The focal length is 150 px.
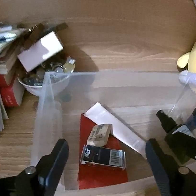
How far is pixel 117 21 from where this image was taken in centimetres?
27.2

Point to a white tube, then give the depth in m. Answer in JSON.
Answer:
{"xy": [119, 127], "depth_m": 0.212}

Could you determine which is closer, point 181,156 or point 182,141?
point 182,141

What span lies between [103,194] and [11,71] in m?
0.222

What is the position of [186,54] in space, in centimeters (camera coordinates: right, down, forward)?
(24.0, -12.2, 33.5)

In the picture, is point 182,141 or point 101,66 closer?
point 182,141

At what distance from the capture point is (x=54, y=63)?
24.9cm

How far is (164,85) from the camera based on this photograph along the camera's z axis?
247mm

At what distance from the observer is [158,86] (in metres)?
0.246

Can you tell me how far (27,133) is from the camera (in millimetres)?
214

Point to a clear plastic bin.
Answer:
(115,73)

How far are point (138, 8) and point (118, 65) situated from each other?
0.476 feet

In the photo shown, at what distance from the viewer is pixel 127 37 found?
30.1 cm

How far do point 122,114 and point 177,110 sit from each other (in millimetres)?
123

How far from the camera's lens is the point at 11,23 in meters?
0.228

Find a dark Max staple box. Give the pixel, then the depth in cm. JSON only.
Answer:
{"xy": [103, 156], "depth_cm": 15.8}

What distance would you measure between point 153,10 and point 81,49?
181 millimetres

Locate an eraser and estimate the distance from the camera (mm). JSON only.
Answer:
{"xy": [98, 134], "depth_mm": 184}

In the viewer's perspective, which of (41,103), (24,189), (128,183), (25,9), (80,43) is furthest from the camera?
(80,43)

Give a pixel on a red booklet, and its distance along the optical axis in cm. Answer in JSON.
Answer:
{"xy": [104, 176], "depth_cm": 14.4}

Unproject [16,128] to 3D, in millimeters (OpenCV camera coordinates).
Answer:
(-140, 50, 219)

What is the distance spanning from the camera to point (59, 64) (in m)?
0.247
